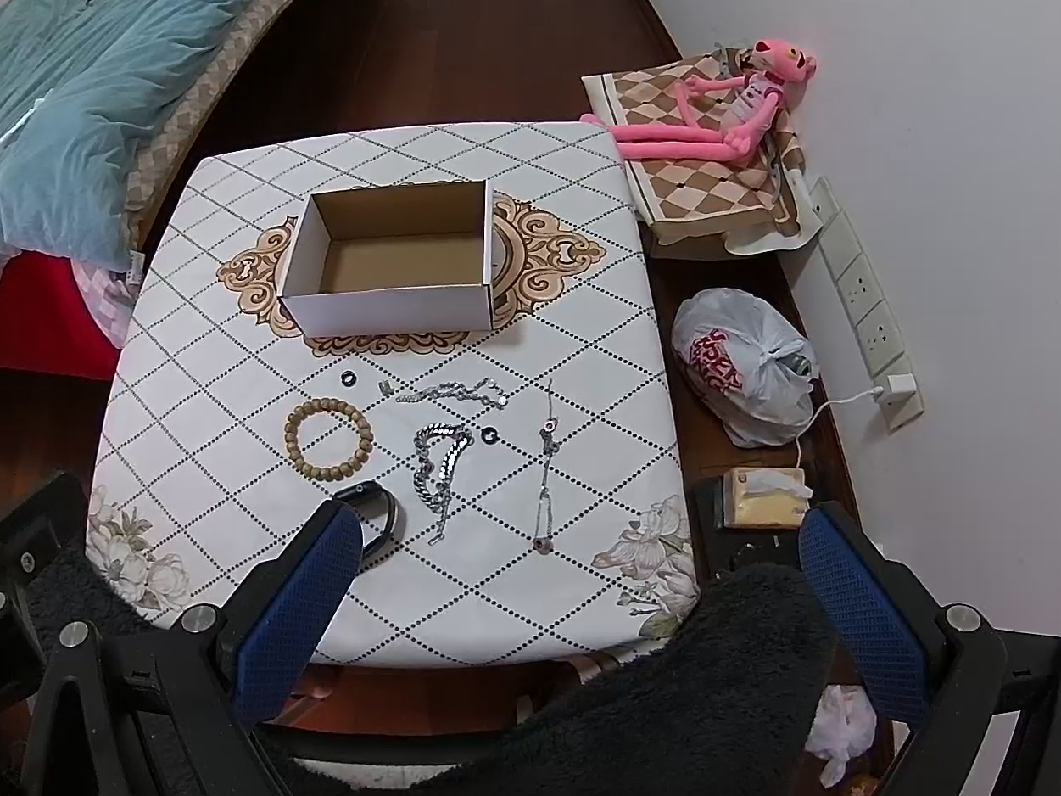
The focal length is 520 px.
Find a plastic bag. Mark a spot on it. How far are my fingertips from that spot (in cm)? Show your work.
Where the fingertips would meet: at (585, 499), depth ≈ 12.9 cm
Plastic bag: at (746, 358), depth ≈ 77.8 cm
Ahead = object depth - fingertip depth = 77.8 - 12.9 = 64.9 cm
Right of the fingertips ≈ 25.3 cm
Down from the fingertips ≈ -3.1 cm
Total distance = sqrt(ahead^2 + right^2 + down^2) = sqrt(64.9^2 + 25.3^2 + (-3.1)^2) = 69.7 cm
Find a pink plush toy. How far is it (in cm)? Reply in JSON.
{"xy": [779, 64], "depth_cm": 76.9}
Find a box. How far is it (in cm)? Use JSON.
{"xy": [398, 259], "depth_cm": 48.6}
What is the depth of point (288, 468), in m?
0.381
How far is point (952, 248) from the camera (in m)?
0.544
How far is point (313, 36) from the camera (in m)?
1.482
